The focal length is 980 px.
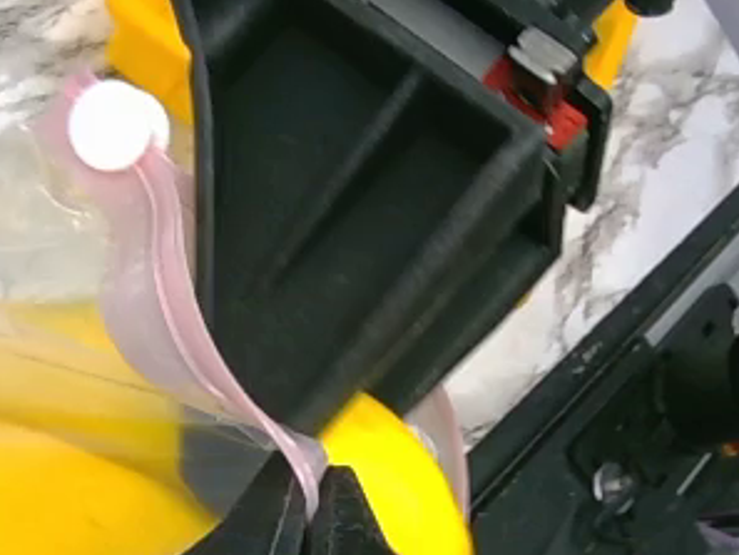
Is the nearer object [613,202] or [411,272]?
[411,272]

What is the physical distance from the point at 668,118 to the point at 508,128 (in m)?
0.579

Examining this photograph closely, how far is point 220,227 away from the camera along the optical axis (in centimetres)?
17.6

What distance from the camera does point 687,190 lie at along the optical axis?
2.259ft

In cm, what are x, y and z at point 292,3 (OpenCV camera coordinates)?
(-1.4, -4.8, 17.7)

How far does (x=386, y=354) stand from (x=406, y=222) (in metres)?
0.023

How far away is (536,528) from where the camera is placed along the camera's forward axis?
531 millimetres

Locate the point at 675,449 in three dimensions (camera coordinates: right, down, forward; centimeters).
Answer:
(18.8, 10.6, 59.5)

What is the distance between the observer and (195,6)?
0.586 feet

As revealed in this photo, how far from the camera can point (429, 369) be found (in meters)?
0.193

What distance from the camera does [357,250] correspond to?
0.553ft

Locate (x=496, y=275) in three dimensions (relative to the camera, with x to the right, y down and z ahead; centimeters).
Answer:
(2.5, 0.0, 19.8)

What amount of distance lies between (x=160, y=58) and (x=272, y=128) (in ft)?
0.918

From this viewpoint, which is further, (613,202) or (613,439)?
(613,202)

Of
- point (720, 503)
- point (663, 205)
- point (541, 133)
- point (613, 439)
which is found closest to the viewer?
point (541, 133)

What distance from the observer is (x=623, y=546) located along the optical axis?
558 mm

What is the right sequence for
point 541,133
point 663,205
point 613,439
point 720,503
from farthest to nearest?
point 663,205 > point 720,503 > point 613,439 > point 541,133

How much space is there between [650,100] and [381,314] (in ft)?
1.899

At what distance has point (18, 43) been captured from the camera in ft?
1.497

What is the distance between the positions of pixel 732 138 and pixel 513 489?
0.353m

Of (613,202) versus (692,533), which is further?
(613,202)

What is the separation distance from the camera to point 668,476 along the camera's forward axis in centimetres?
58.7

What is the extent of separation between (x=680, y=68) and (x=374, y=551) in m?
0.684
